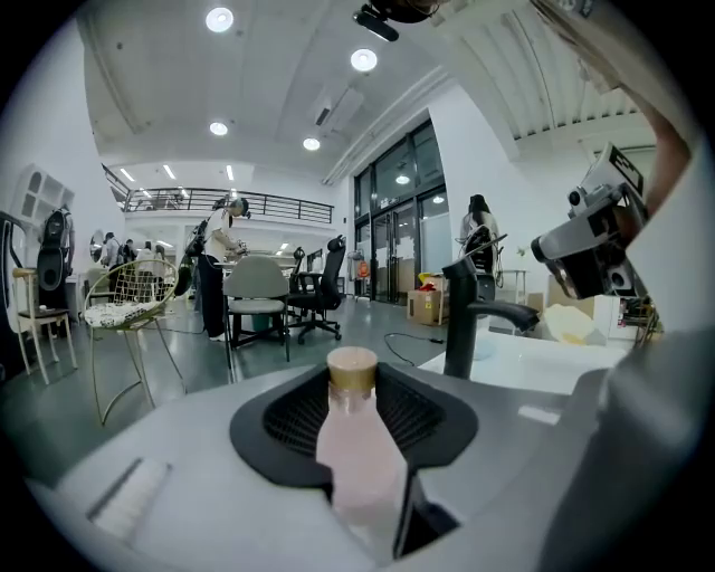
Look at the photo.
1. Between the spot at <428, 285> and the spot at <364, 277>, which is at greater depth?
spot at <364, 277>
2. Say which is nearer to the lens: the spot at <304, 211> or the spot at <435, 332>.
spot at <435, 332>
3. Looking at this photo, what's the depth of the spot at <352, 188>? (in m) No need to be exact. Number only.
5.6
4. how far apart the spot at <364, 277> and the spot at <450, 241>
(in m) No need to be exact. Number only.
2.6
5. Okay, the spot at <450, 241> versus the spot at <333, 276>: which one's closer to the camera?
spot at <333, 276>
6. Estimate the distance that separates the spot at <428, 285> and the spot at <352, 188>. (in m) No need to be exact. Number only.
4.8
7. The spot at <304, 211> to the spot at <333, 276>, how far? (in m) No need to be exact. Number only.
4.9
